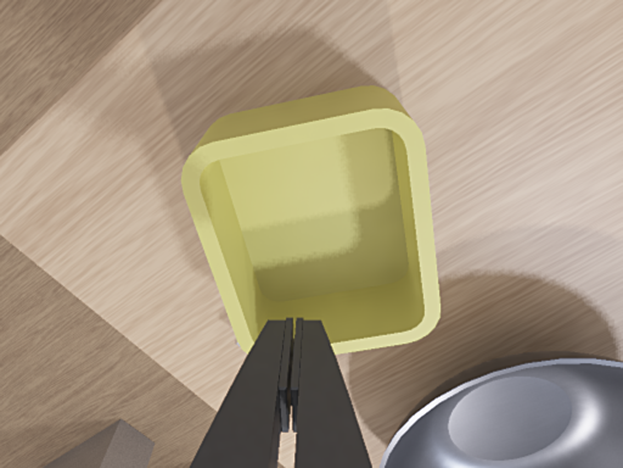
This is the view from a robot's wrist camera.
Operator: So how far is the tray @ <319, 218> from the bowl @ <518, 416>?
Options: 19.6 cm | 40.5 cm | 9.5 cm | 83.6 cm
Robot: 19.6 cm
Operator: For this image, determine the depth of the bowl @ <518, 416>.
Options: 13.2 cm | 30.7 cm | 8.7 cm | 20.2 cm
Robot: 30.7 cm
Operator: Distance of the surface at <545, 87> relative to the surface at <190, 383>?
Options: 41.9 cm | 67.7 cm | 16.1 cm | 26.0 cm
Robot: 26.0 cm
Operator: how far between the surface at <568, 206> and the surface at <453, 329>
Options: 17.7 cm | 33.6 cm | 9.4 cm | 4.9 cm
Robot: 9.4 cm
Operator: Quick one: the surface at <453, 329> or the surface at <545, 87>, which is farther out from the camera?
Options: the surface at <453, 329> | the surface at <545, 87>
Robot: the surface at <453, 329>
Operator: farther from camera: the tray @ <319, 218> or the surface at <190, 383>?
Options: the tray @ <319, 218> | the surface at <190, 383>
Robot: the surface at <190, 383>
